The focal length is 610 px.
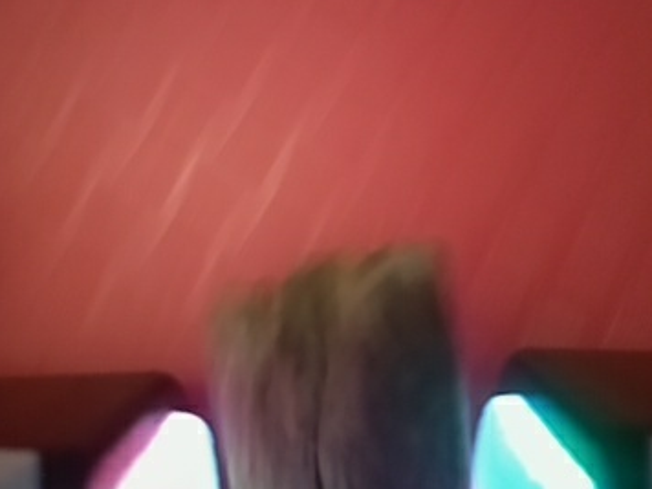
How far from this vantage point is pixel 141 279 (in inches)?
2.70

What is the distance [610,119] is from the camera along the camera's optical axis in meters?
0.07

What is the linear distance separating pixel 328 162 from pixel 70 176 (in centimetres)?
3.0

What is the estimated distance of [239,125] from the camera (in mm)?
68

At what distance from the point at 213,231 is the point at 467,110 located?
32mm

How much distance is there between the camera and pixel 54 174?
0.226 feet

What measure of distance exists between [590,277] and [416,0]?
38mm

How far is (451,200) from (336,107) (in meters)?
0.02

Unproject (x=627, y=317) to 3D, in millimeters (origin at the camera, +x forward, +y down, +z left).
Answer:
(69, 8, -34)

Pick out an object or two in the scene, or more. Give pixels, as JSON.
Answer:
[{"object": "wood chip", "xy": [337, 433]}]

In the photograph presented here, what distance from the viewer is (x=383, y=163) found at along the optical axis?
0.07 metres

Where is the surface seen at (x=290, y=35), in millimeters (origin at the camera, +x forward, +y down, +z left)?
(69, -24, 4)

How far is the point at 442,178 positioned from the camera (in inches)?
2.70

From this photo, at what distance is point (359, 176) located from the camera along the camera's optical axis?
0.07 metres

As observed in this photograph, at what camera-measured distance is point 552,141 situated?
70 mm
